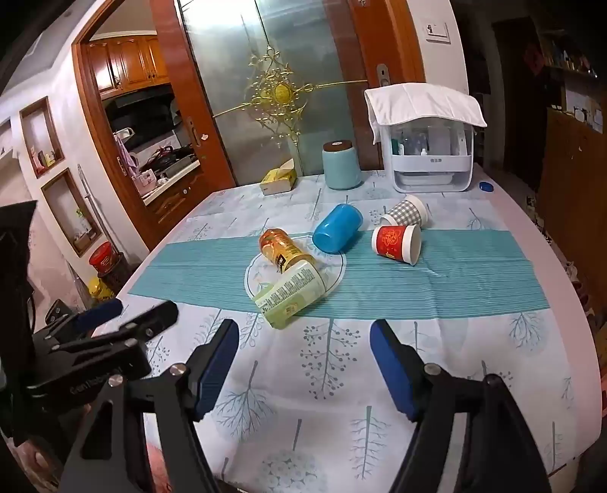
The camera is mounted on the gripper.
For this image, is the camera closer to the spot at pixel 381,133 or not, when compared with the spot at pixel 168,125? Reply YES or NO.
YES.
For this image, is the camera closer to the spot at pixel 230,386 or not, when compared with the spot at pixel 329,128? Reply YES or NO.
YES.
For this image, is the camera closer to the spot at pixel 321,179 or not, when compared with the spot at pixel 202,262? Reply YES or NO.
NO.
distance from the spot at pixel 202,262 to the spot at pixel 329,128 in cm? Just the number.
61.4
Where along the depth axis is the spot at pixel 375,187, counting from the camera in cm? Just the number.
63.6
How much is the distance from the spot at pixel 321,179 to the spot at pixel 375,187 in cm? Just the number.
20.0
